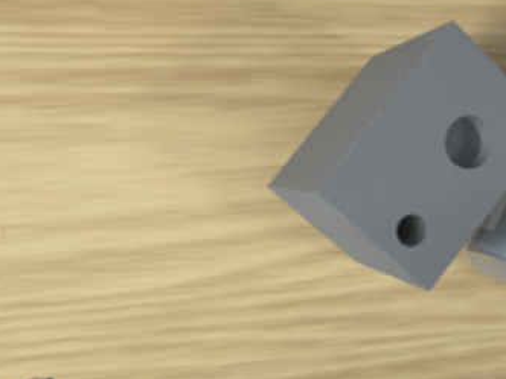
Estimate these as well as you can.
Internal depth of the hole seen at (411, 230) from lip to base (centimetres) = 1.9 cm
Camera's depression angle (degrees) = 79°
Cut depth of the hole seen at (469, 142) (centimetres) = 0.7 cm
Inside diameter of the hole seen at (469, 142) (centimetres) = 1.7 cm
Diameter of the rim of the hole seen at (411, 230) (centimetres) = 1.0 cm
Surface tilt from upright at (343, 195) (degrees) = 90°
